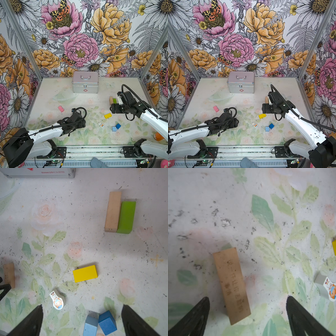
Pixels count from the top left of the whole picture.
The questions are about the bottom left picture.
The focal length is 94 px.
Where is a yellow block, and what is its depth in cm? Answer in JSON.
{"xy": [85, 273], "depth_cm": 23.8}
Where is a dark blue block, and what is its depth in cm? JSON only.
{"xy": [107, 322], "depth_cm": 20.7}
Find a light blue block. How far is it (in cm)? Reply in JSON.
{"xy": [90, 325], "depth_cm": 21.6}
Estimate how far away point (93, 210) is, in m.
0.255
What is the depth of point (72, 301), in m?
0.258
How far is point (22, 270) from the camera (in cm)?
30.1
